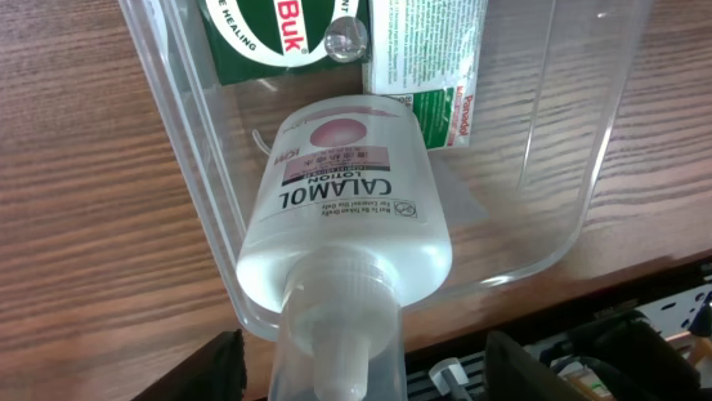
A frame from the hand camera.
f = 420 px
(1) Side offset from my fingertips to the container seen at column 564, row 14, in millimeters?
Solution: Relative to the jaws, the side-to-side position of the container seen at column 564, row 14 is 105 mm to the right.
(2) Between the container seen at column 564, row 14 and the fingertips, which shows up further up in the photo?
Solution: In the photo, the container seen at column 564, row 14 appears further up.
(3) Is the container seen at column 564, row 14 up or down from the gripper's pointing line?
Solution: In the gripper frame, the vertical direction toward the container seen at column 564, row 14 is up.
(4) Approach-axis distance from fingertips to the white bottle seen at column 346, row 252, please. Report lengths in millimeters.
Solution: Measured along the approach axis, the fingertips are short of the white bottle seen at column 346, row 252 by 22 mm.
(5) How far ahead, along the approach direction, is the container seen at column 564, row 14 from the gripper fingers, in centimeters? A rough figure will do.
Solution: The along-axis distance from the fingertips to the container seen at column 564, row 14 works out to 17 cm.
